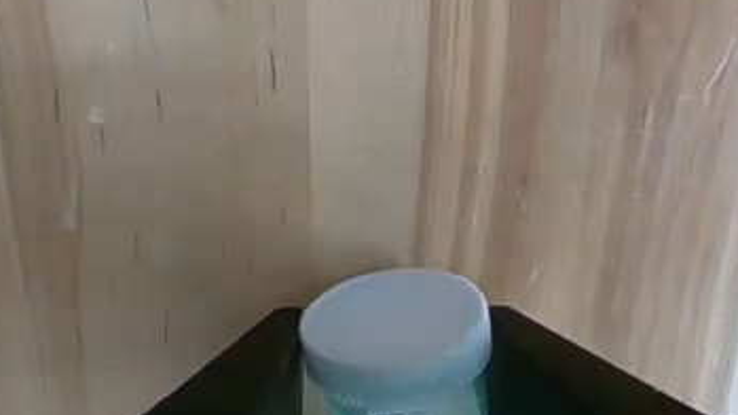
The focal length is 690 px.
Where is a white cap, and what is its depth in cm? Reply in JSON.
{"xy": [396, 331], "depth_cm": 9.6}
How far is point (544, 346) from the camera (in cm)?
8.8
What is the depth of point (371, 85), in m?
0.10
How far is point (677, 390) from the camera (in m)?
0.12
